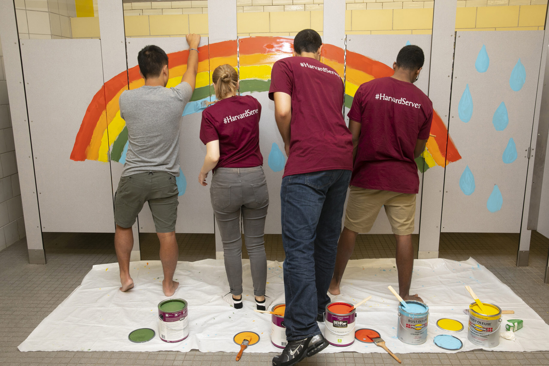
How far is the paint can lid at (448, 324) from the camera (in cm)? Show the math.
Edges: (436, 322), (463, 327)
Actual size ≈ 13.5 cm
Size in the image = sqrt((463 - 436)^2 + (327 - 322)^2) = 27 px
Focal length ≈ 380 px
Distance from the camera = focal length * actual size / size in the image = 380 * 13.5 / 27 = 190.0 cm
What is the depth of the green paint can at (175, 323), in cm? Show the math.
Edges: (172, 298), (172, 342)
Actual size ≈ 20.4 cm
Size in the image = 342 - 298 = 44 px
Distance from the camera = focal length * actual size / size in the image = 380 * 20.4 / 44 = 176.2 cm
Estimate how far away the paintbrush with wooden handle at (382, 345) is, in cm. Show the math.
Edges: (372, 338), (401, 361)
Actual size ≈ 16.4 cm
Size in the image = sqrt((401 - 372)^2 + (361 - 338)^2) = 37 px
Distance from the camera = focal length * actual size / size in the image = 380 * 16.4 / 37 = 168.4 cm
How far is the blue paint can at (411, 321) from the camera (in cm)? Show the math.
Edges: (412, 300), (412, 344)
Actual size ≈ 19.7 cm
Size in the image = 344 - 300 = 44 px
Distance from the camera = focal length * actual size / size in the image = 380 * 19.7 / 44 = 170.1 cm
